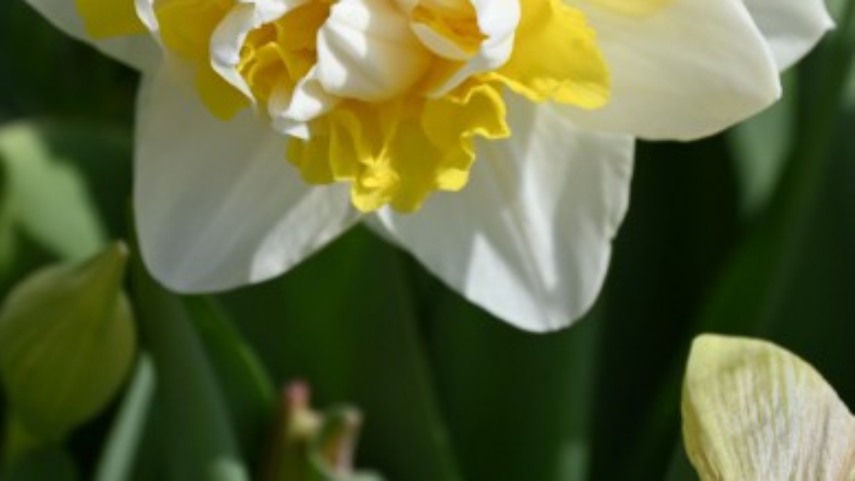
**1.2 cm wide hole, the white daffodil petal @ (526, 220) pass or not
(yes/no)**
no

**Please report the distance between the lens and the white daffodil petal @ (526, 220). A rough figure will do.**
0.35 m

